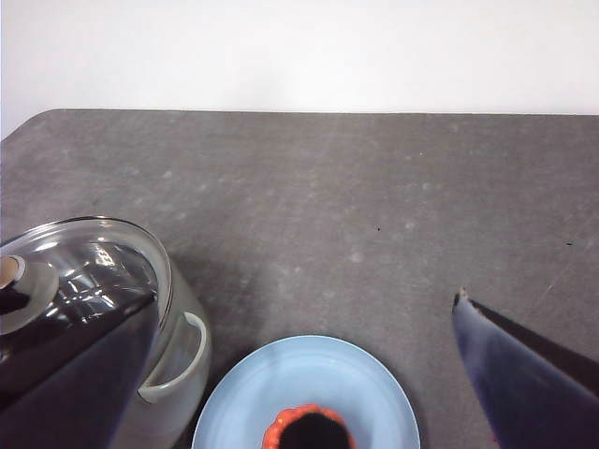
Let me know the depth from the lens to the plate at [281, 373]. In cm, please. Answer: 43.2 cm.
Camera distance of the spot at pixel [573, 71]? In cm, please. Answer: 64.1 cm.
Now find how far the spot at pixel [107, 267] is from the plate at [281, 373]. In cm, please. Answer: 21.3 cm.
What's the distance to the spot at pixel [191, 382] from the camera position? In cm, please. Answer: 37.3 cm.
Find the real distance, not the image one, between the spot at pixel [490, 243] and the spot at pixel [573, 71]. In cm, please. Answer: 33.4 cm.
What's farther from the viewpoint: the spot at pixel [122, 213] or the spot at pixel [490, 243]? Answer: The spot at pixel [122, 213].
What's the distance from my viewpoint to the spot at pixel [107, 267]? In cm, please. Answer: 44.6 cm.
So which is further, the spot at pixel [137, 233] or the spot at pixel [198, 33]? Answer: The spot at pixel [198, 33].
